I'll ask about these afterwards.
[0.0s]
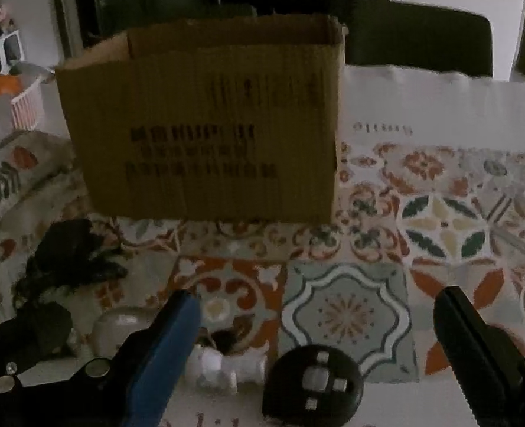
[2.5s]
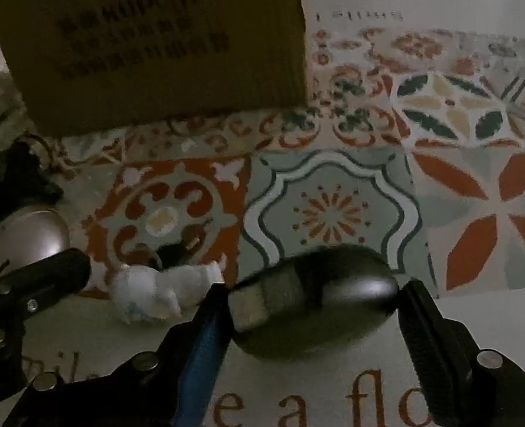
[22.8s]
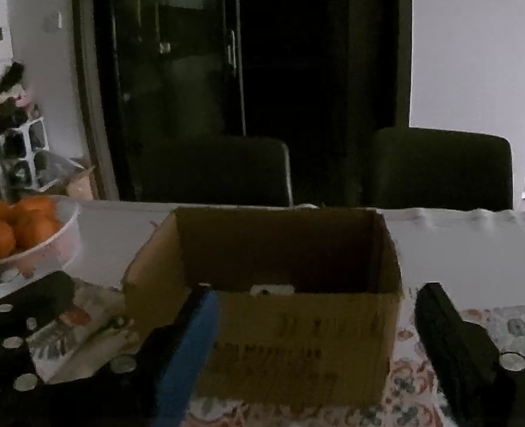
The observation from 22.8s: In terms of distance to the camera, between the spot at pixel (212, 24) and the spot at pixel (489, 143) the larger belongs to the spot at pixel (212, 24).
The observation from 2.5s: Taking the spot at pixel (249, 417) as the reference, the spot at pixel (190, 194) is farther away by 8.0 centimetres.
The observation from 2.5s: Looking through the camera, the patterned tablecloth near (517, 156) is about 18.3 centimetres away.
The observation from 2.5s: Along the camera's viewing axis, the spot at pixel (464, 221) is 16.3 centimetres out.
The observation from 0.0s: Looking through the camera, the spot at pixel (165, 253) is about 30.1 centimetres away.
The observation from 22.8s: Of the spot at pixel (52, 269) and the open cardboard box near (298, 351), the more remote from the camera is the spot at pixel (52, 269).
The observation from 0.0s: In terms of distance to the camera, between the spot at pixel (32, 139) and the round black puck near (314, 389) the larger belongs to the spot at pixel (32, 139).
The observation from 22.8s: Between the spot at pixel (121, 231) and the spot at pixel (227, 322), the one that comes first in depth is the spot at pixel (227, 322).
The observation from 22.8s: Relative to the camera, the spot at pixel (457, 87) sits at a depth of 124.7 centimetres.
